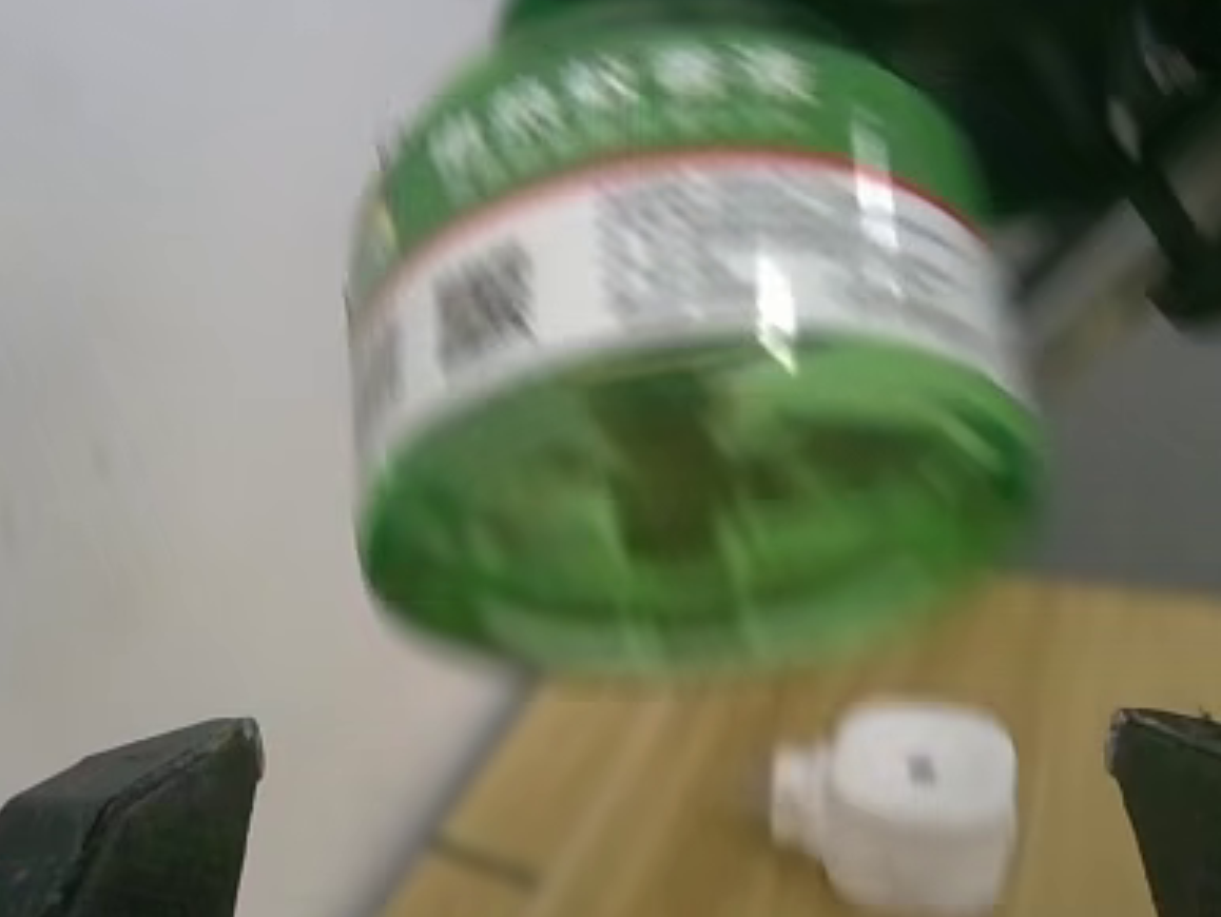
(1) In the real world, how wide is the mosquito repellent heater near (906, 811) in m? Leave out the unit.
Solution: 0.075
